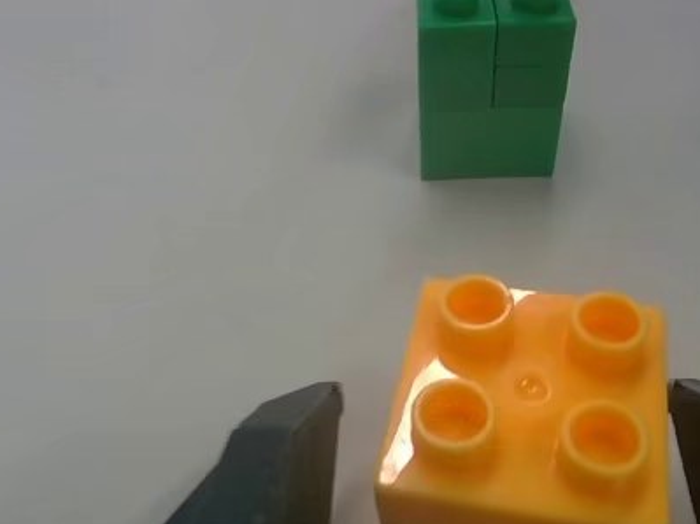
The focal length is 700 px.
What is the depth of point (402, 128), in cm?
16.9
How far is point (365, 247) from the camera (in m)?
0.14
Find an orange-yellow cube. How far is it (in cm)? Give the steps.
Location: (521, 481)
Opposite edges: (391, 424), (665, 473)
Span in the image = √((665 − 391)² + (473 − 424)²) = 278 px
True span ≈ 3.2 cm
Distance from the camera = focal length × true span / span in the image = 700 × 3.2 / 278 = 8.1 cm
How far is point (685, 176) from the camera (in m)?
0.15
